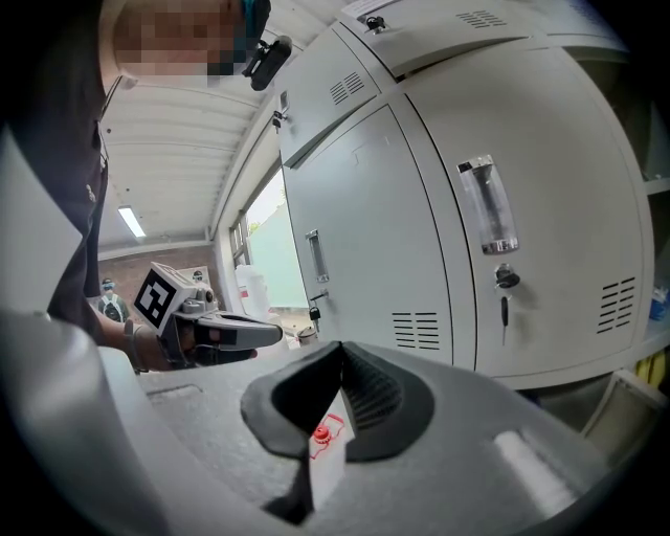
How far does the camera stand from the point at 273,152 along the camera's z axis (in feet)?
5.11

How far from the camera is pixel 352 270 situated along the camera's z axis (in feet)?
0.90

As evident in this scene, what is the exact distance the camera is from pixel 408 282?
21.0 centimetres

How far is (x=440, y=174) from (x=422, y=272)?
128 millimetres

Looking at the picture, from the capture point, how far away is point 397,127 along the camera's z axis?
180 millimetres

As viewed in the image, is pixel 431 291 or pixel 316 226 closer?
pixel 431 291

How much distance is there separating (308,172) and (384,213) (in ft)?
0.67

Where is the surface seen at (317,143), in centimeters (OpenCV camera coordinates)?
(-4.3, -25.1, 28.3)

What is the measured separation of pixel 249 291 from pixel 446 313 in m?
1.37

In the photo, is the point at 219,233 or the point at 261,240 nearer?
the point at 261,240

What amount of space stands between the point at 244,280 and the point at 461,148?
1461 millimetres

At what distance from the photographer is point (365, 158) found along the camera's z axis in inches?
8.75

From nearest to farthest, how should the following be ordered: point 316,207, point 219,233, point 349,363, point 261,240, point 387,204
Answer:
point 349,363 < point 387,204 < point 316,207 < point 261,240 < point 219,233

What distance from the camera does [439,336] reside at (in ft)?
0.61

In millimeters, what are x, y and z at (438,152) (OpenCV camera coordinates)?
(125, -140, 155)

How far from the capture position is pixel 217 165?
5.591 ft

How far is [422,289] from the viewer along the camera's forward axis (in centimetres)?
19.8

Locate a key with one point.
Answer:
(504, 283)
